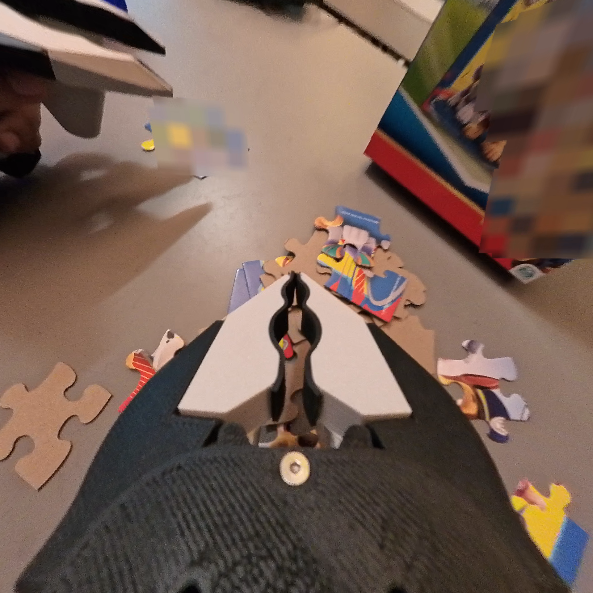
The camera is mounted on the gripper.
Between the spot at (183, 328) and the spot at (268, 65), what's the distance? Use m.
0.322 m.
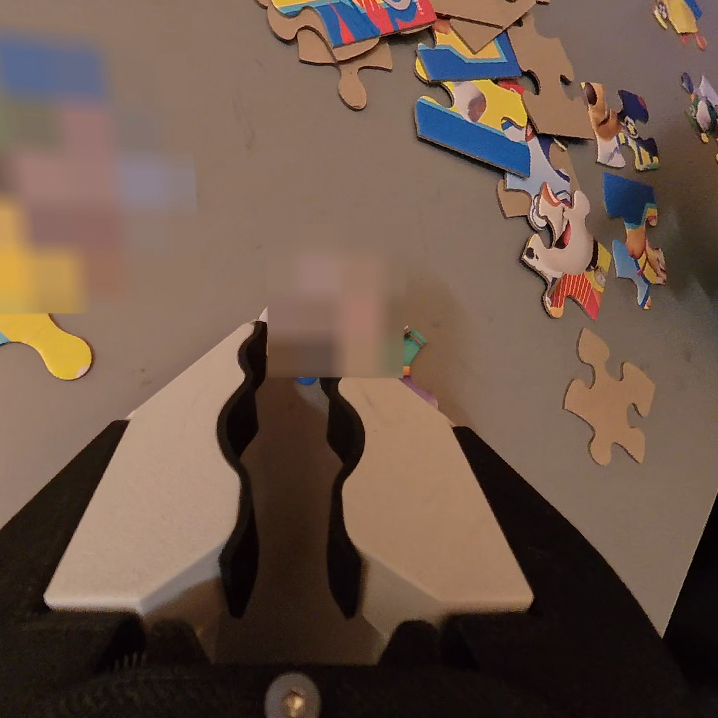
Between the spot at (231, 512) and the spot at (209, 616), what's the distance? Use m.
0.015 m.
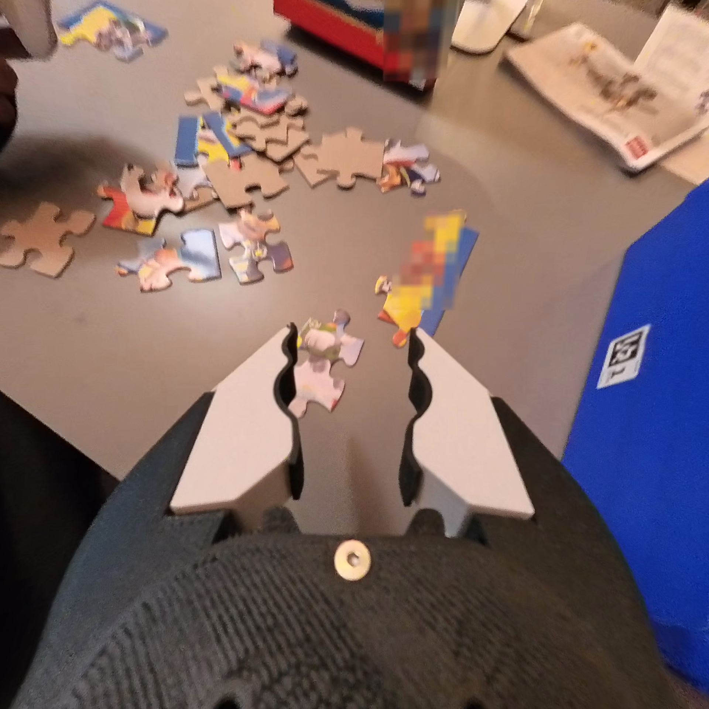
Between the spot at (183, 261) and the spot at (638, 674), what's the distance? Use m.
0.280 m.
